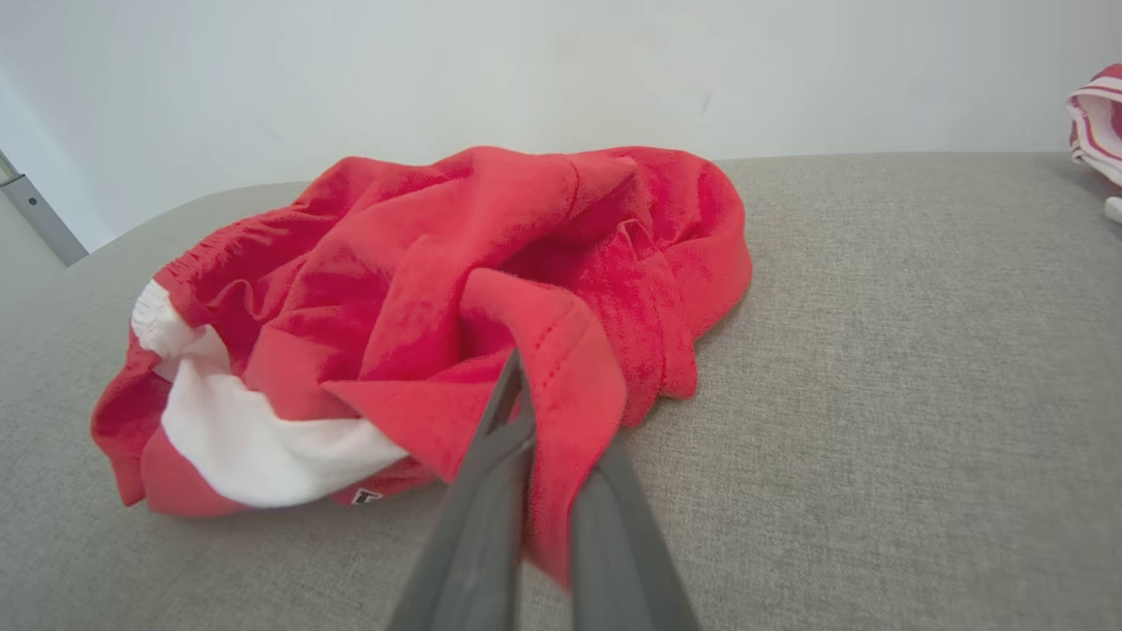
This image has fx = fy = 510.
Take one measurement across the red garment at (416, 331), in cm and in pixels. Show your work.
True span ≈ 21.1 cm
Edges: (148, 283), (695, 382)
Apparent span = √((695 - 148)² + (382 - 283)²) = 556 px
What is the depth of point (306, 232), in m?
0.210
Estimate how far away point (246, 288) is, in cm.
20.2
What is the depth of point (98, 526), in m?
0.196
